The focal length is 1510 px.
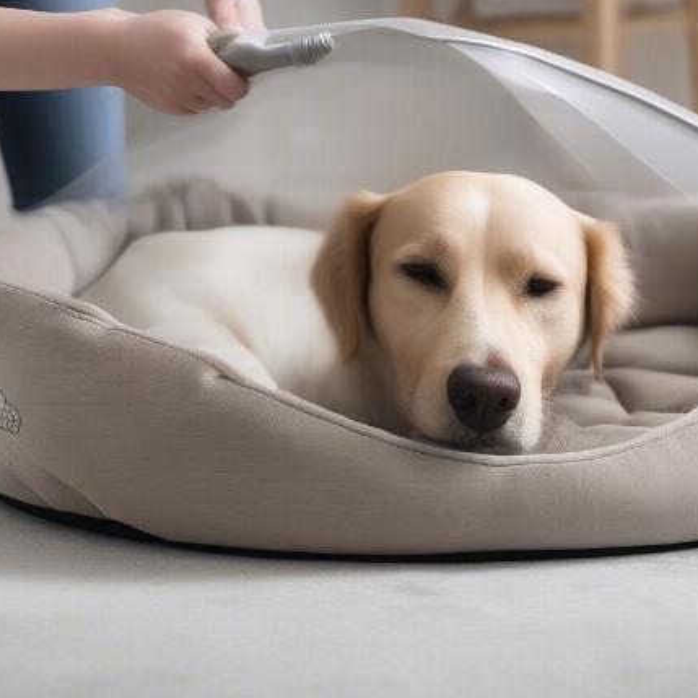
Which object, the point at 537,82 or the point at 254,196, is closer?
the point at 537,82

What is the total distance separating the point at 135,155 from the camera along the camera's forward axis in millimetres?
1529

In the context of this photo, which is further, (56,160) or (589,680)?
(56,160)

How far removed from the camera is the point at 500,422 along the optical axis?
3.91 ft

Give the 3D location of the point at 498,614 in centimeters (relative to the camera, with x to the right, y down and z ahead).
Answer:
(11, 19, 107)

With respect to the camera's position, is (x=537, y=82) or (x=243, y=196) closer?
(x=537, y=82)

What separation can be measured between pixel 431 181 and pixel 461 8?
6.60 feet

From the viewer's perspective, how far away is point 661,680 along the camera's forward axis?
948 mm

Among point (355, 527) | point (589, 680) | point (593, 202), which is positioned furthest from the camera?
point (593, 202)

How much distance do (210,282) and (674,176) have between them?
0.46m

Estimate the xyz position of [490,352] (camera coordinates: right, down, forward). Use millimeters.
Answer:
(111, 3, 1183)

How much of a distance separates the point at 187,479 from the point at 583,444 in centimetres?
36

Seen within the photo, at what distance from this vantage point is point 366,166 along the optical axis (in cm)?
142

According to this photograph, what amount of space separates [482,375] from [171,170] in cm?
47

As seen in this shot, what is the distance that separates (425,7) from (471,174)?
197cm

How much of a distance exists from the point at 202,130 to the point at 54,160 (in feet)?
2.12

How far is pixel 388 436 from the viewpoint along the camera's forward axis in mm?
1172

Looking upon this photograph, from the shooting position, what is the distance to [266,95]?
4.46 feet

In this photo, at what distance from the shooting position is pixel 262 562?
1203 mm

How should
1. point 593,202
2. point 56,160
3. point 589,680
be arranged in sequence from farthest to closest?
1. point 56,160
2. point 593,202
3. point 589,680

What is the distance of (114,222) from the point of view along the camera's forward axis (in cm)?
161

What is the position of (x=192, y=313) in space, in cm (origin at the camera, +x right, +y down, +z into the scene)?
(-15, -3, 145)

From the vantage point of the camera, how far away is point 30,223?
66.0 inches
